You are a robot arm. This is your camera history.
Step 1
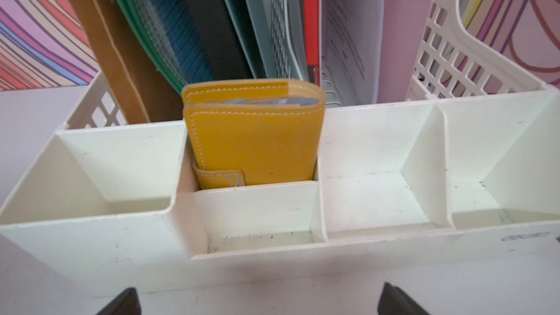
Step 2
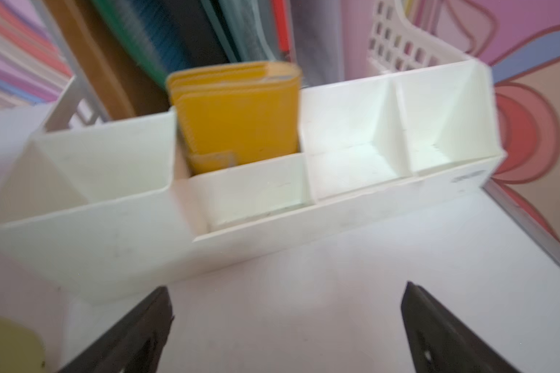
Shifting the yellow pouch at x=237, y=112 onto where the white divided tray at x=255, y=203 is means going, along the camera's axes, 0.4 cm right, 5.7 cm down and 4.7 cm forward.
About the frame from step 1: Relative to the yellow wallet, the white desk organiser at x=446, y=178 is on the right in the image.
